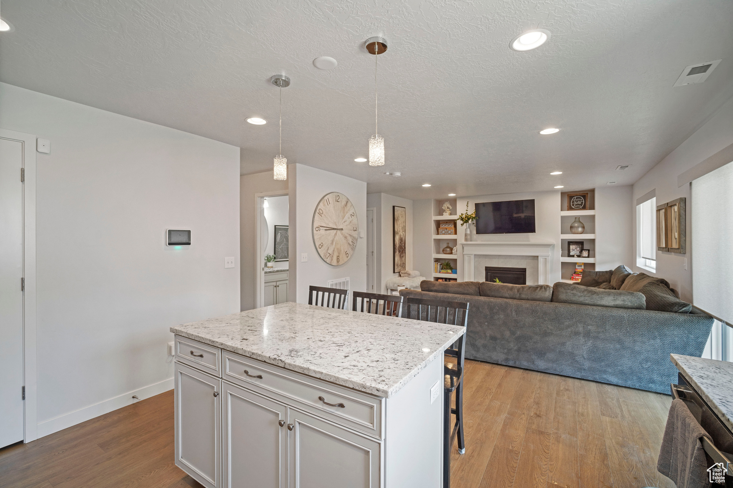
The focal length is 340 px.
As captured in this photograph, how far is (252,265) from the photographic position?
4.97m

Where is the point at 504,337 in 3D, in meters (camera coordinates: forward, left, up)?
(3.46, -1.42, -0.96)

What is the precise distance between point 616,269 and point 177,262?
5973mm

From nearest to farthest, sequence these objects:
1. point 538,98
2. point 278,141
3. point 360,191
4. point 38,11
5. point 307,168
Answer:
point 38,11 < point 538,98 < point 278,141 < point 307,168 < point 360,191

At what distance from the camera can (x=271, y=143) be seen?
3.41 metres

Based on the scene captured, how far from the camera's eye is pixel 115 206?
2.60 m

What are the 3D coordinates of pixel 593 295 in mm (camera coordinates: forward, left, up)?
(3180, -2149, -485)

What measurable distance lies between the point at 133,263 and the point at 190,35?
191 centimetres

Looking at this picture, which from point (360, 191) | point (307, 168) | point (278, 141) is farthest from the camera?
point (360, 191)

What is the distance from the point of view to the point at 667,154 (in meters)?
3.85

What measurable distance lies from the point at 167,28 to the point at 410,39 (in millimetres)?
1131

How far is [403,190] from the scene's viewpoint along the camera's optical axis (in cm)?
662

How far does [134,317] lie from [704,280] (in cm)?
478

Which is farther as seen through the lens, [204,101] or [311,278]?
[311,278]

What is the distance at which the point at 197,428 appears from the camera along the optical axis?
1.72 m

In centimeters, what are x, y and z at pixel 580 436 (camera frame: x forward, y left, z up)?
(230, -147, -132)

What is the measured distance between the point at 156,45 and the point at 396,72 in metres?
1.25

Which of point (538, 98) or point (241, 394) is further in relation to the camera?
point (538, 98)

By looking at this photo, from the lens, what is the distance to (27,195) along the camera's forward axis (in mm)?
2193

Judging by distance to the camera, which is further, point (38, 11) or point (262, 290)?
point (262, 290)

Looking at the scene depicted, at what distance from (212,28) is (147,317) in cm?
234

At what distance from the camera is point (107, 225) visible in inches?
101

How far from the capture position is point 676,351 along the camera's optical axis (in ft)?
9.16
